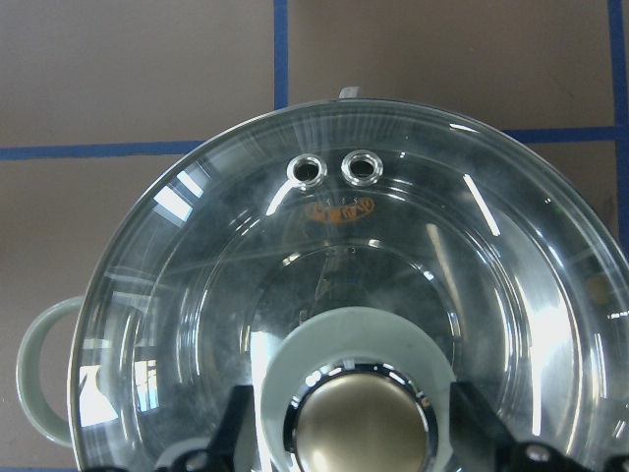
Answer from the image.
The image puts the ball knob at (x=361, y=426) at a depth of 12.7cm.
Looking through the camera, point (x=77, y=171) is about 33.7cm away.
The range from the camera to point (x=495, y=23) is 32.4cm.
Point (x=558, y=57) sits 32.1cm from the camera.
